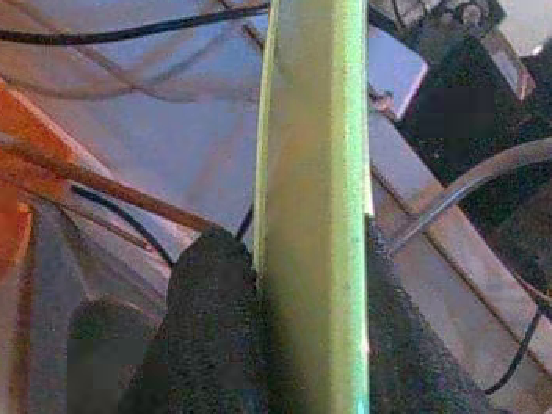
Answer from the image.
- In terms of depth, which comes first from the camera: point x=218, y=256 or point x=486, y=66?
- Point x=218, y=256.
- Camera-to-point x=134, y=383 range?
- Around 0.067 metres.
- Give me the range from the camera to point x=98, y=156.
- Around 0.501 metres.
- Depth reading at point x=464, y=408?
- Around 0.063 metres.
- Can you tell how far point x=353, y=151 is from the camera?
- Around 0.068 metres.
- How far from the camera would you say point x=284, y=353 is?
- Around 0.073 metres.
- What's the spatial distance between point x=284, y=353 and point x=218, y=256?
- Around 0.016 metres.
- Using depth, how far is point x=486, y=66 from point x=134, y=383?
- Around 0.675 metres.
